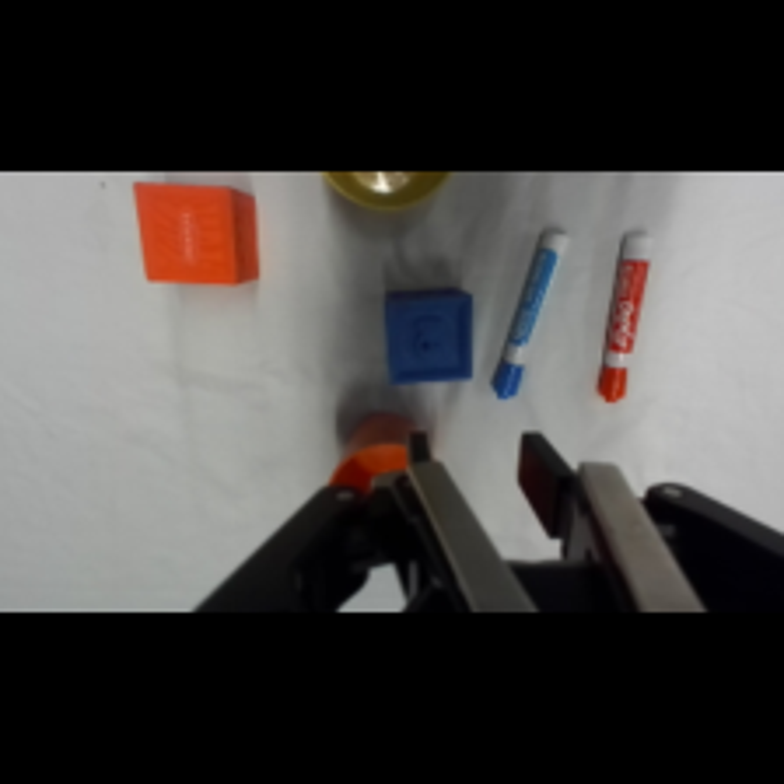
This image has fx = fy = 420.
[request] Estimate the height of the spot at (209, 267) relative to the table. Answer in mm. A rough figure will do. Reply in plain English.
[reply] The spot at (209, 267) is 51 mm above the table.
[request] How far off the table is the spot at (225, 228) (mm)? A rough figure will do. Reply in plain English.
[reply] Measured up from the table, the spot at (225, 228) is at 49 mm.
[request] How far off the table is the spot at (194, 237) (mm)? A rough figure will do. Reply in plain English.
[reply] The spot at (194, 237) is 50 mm above the table.
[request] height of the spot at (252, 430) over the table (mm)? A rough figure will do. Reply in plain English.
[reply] The spot at (252, 430) is 0 mm above the table.
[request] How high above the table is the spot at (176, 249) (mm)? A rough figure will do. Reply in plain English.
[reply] Relative to the table, the height of the spot at (176, 249) is 51 mm.
